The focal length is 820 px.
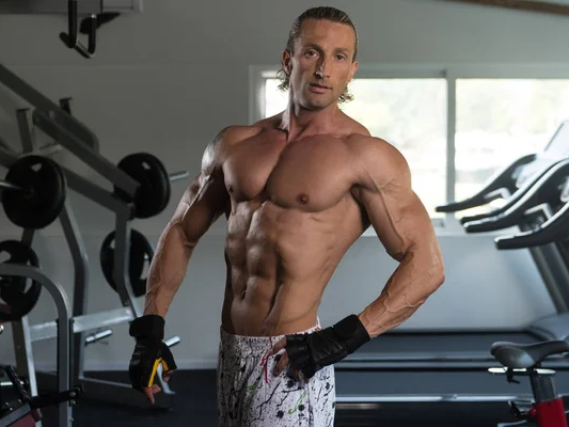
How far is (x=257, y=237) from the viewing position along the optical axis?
71.7 inches

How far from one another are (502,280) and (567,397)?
180 centimetres

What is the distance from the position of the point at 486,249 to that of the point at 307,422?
383 cm

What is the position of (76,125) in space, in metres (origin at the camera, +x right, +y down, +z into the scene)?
(-1.21, -0.51, 4.76)

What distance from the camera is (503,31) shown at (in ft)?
17.4

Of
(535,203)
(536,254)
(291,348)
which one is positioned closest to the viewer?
(291,348)

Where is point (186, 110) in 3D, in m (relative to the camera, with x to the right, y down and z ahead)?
(-0.63, -0.66, 5.22)

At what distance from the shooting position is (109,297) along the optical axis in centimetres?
524

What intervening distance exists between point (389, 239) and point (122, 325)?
3.73m

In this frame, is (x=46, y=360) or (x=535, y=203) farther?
(x=46, y=360)

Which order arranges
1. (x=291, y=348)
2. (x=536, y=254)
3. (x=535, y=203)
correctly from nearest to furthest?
(x=291, y=348) < (x=535, y=203) < (x=536, y=254)

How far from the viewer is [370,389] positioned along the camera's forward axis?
13.0ft

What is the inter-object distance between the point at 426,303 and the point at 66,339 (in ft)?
9.71

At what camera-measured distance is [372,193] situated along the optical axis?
5.86ft

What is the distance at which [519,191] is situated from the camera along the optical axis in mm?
4274

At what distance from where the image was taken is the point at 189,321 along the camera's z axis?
5.26 meters

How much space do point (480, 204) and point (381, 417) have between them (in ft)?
5.40

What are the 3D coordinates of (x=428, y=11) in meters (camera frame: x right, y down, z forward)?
(0.93, -1.30, 5.26)

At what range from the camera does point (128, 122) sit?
205 inches

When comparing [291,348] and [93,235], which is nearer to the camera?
[291,348]

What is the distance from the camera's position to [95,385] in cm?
451

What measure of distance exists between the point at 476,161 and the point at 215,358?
85.9 inches

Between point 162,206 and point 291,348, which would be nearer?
point 291,348
